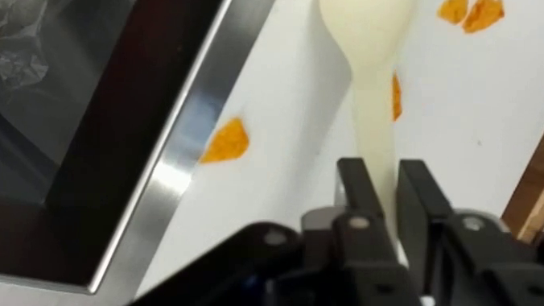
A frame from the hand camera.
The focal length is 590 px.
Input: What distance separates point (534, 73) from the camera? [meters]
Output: approx. 0.313 m
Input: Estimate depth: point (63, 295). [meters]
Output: approx. 0.207 m
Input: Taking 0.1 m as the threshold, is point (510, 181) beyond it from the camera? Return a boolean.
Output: true
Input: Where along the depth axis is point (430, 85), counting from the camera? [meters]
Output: approx. 0.274 m
